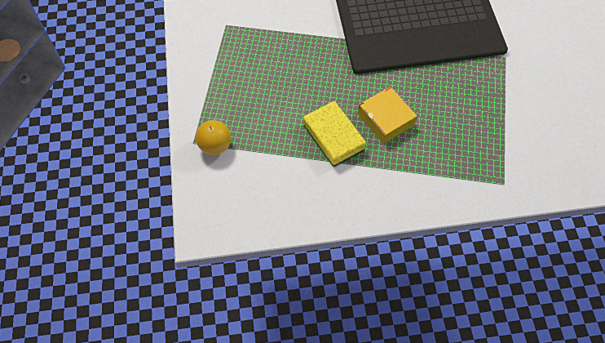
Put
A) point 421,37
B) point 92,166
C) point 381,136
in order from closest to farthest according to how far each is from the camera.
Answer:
point 381,136, point 421,37, point 92,166

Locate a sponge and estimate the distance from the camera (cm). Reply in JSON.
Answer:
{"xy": [333, 133], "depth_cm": 111.9}

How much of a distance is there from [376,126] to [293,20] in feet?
1.013

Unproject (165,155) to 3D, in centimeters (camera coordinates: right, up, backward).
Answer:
(-47.9, 5.5, -223.1)

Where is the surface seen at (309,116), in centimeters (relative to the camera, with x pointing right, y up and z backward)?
(1.2, 9.8, -113.6)

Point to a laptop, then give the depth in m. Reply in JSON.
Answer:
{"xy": [416, 21], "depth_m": 1.259}

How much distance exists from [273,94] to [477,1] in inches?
18.05

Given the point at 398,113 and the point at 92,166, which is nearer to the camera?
the point at 398,113

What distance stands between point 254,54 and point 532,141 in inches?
21.36

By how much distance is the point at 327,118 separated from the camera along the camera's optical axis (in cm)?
113.4

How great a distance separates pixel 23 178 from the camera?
7.198ft

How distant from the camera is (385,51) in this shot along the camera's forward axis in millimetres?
1226

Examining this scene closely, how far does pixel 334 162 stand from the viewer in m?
1.108

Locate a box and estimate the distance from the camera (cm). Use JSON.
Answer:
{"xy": [386, 114], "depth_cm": 113.4}

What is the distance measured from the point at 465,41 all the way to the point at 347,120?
0.304 meters

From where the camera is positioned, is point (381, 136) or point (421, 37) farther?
point (421, 37)

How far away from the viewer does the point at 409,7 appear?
1.276 metres

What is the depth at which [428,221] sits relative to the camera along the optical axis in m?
1.071

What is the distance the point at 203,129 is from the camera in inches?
43.19

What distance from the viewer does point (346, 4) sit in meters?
1.284
